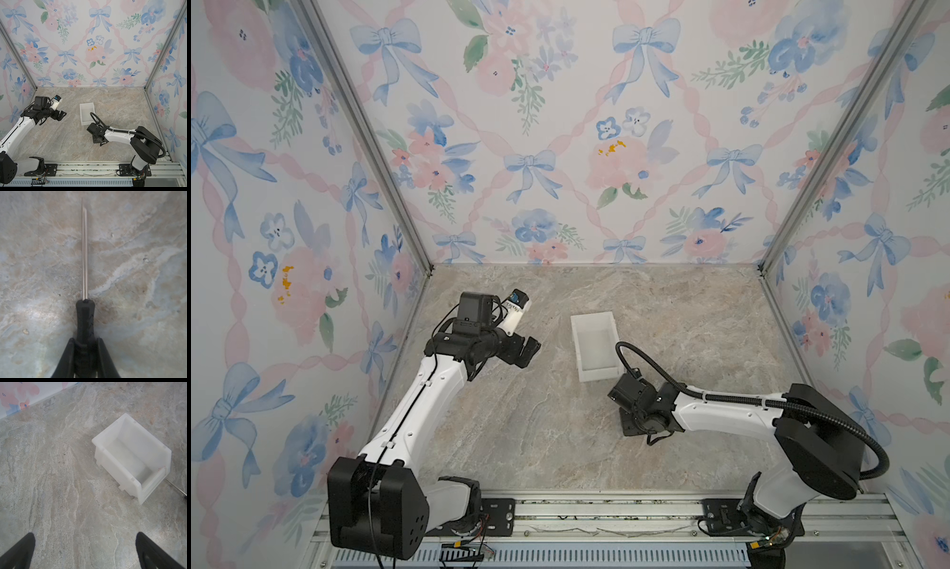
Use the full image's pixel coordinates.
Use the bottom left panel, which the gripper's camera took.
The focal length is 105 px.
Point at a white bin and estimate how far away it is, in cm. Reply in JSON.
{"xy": [116, 469], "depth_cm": 24.1}
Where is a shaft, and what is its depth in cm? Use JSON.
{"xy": [175, 486], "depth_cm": 28.2}
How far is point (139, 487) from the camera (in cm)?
21.3
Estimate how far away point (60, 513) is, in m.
0.265
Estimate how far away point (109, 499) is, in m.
0.274
